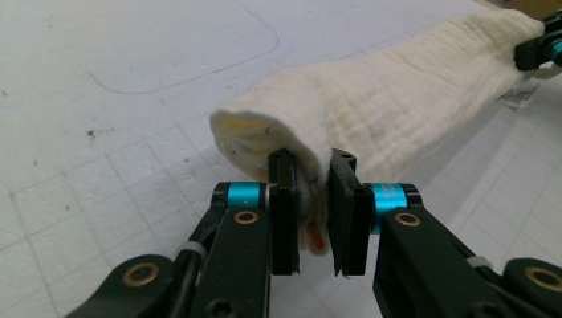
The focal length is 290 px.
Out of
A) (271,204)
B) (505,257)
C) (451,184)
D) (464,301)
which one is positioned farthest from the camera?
(451,184)

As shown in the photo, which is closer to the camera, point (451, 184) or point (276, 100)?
point (276, 100)

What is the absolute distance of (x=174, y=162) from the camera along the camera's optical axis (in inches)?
5.91

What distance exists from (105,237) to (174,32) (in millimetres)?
166

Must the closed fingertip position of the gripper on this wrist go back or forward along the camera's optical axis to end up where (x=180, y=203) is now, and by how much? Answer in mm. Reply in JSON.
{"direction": "forward", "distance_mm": 23}

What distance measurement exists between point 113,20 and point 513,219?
30.4cm

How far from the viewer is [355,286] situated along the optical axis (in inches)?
5.02

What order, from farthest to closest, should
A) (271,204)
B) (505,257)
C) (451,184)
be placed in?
1. (451,184)
2. (505,257)
3. (271,204)

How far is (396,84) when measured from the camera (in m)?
0.186

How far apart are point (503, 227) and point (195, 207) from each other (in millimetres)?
169

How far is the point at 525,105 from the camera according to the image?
247 mm

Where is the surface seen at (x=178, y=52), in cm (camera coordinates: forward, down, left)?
(20.8, -7.7, 7.5)

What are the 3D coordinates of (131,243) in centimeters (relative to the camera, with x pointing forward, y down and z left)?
(12.2, 3.6, 6.4)

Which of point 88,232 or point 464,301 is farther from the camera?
point 88,232

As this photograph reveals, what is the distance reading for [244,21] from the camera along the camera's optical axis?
0.819 feet

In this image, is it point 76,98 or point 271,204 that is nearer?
point 271,204

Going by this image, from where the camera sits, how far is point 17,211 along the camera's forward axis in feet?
0.399

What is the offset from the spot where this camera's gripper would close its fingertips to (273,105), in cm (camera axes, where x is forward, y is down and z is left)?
(0.3, -2.9, 1.3)

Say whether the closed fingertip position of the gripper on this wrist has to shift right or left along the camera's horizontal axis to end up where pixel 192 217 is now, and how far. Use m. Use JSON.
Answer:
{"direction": "left", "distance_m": 0.051}

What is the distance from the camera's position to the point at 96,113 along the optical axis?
161 mm

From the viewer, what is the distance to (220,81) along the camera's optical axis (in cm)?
19.6

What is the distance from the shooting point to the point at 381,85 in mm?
182

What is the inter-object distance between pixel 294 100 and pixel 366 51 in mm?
162

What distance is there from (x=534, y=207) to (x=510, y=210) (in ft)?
0.062

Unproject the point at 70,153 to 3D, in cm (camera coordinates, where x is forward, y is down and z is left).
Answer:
(14.3, -0.3, 10.5)

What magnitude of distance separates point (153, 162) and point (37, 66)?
0.345ft

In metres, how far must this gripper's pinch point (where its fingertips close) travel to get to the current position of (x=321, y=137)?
0.017
